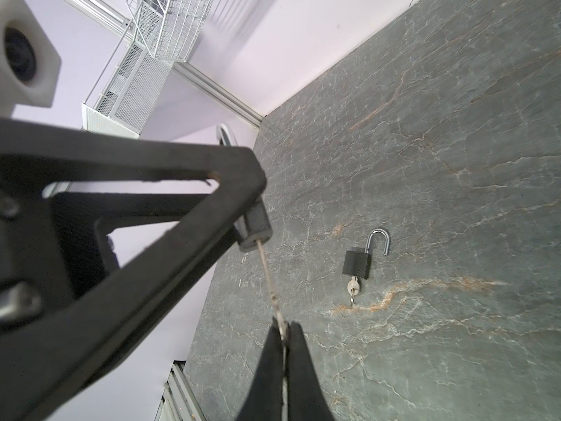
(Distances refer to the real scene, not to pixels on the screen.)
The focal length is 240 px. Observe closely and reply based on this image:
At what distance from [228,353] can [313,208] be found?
1.012 feet

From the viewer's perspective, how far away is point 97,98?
57.5 centimetres

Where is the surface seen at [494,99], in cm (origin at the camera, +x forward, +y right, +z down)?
(23.2, 21.7, -10.5)

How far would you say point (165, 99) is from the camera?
0.672 meters

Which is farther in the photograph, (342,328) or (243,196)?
(342,328)

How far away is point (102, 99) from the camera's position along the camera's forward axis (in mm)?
564

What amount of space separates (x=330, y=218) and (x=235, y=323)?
0.935ft

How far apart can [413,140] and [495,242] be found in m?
0.144

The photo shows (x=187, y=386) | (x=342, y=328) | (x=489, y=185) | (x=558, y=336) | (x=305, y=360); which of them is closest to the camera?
(x=305, y=360)

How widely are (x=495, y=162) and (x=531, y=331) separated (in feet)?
0.438

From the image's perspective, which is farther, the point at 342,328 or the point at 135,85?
the point at 135,85

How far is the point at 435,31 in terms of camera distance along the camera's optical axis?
1.050ft

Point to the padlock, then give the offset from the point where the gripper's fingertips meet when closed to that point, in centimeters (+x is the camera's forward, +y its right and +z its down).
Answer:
[256, 225], offset (-1.3, -0.9, -4.3)

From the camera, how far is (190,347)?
0.663m

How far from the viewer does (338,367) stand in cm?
27.2

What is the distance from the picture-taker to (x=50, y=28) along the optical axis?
0.537 metres

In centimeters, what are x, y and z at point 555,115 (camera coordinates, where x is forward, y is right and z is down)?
(19.1, 23.0, -7.5)

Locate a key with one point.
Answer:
[268,281]

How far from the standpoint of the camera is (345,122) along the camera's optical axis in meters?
0.413
